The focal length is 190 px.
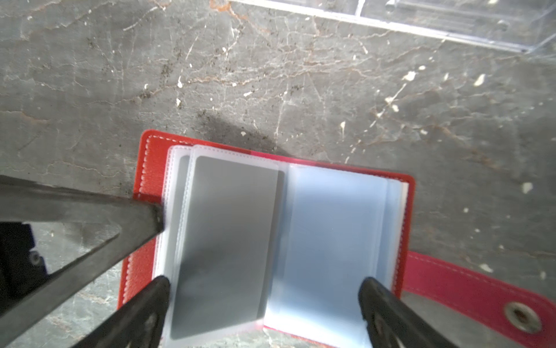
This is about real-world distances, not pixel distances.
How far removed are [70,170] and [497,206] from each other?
294mm

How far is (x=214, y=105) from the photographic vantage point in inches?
5.51

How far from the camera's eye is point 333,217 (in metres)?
0.110

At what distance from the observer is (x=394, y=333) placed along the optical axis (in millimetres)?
69

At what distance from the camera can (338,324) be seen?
0.110m

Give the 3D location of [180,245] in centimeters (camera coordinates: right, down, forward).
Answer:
(-3.8, 3.0, 8.7)

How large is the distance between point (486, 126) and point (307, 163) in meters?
0.104

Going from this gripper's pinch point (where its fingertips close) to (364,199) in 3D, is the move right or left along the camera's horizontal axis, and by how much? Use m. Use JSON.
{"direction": "right", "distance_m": 0.055}

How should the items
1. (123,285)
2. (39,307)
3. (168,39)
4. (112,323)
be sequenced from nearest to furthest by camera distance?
1. (112,323)
2. (39,307)
3. (123,285)
4. (168,39)

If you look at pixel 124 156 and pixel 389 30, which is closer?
pixel 389 30

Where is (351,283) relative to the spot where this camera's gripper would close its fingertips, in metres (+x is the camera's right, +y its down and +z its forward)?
(0.048, 0.007, 0.014)

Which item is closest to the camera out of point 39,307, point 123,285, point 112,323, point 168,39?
point 112,323

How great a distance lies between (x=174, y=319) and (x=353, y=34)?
0.582ft

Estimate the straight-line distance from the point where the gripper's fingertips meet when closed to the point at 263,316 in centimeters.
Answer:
3.3

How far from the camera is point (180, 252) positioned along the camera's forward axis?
0.286ft

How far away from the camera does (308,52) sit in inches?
5.13

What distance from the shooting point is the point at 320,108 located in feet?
0.420

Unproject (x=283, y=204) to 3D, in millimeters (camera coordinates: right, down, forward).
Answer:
(10, 17, 115)

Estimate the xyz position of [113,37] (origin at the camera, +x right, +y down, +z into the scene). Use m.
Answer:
(-0.122, -0.102, 0.156)

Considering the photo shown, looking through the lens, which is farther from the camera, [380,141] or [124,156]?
[124,156]

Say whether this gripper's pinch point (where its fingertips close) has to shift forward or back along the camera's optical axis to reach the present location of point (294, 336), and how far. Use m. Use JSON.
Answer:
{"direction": "forward", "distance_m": 0.030}

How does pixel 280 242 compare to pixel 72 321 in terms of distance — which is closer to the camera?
pixel 280 242

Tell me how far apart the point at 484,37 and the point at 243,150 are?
0.157 metres

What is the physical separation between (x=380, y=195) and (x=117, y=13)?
0.752ft

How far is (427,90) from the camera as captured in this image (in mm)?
118

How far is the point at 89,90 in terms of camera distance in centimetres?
15.8

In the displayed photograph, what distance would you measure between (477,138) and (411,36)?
69 mm
